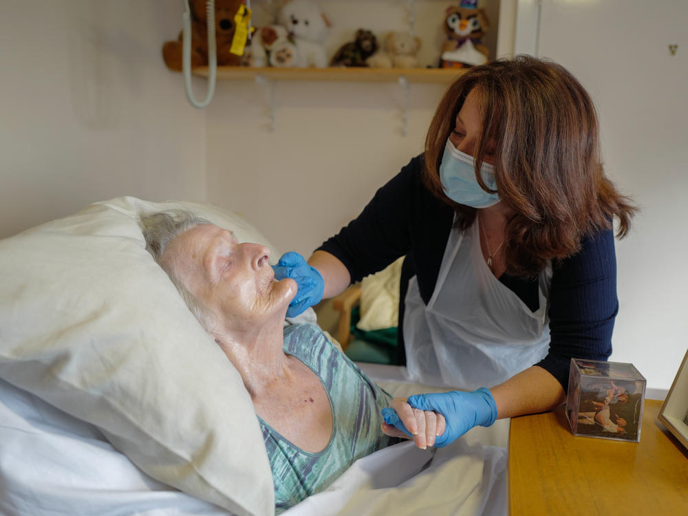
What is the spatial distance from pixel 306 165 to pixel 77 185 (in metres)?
1.32

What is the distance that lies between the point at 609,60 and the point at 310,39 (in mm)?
1382

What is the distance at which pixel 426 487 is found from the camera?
104cm

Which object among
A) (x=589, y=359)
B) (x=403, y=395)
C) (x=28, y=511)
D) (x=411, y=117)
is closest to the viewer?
(x=28, y=511)

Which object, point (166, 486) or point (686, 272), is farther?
point (686, 272)

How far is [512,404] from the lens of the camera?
1.06 meters

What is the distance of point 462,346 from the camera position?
5.44ft

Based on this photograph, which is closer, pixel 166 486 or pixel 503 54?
pixel 166 486

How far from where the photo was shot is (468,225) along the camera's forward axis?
1464mm

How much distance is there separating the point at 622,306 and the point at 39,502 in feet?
7.40

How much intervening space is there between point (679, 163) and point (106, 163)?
7.56 feet

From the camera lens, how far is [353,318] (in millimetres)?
2949

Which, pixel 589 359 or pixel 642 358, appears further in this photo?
pixel 642 358

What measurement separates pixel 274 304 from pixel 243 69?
200cm

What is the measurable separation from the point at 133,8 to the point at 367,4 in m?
1.15

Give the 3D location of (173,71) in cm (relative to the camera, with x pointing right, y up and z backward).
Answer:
(-82, 89, -272)

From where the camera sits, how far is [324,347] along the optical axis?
133 cm

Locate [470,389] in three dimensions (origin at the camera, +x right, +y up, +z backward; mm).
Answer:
(368, -384, -1648)

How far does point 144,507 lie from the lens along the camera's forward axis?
0.82 m

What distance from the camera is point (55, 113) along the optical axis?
1885 millimetres

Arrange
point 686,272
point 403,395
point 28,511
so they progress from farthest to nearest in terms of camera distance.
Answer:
point 686,272, point 403,395, point 28,511

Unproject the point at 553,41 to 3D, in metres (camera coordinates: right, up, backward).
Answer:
(0.88, 0.91, -2.39)

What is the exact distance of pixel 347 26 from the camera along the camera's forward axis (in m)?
2.92
